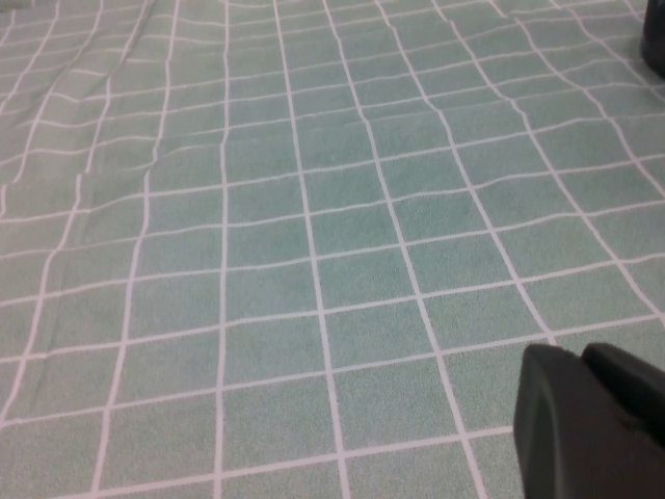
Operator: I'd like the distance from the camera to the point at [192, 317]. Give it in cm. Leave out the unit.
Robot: 30.1
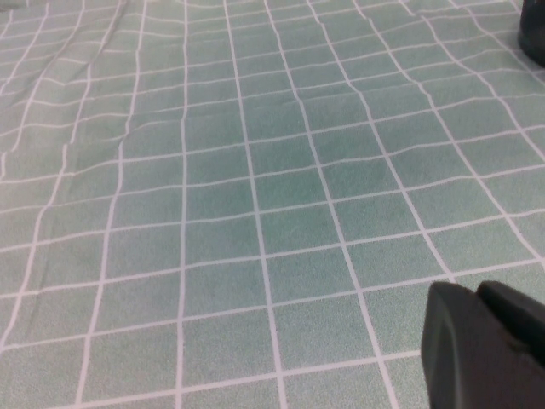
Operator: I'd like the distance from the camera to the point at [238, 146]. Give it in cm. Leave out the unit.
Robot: 37.8
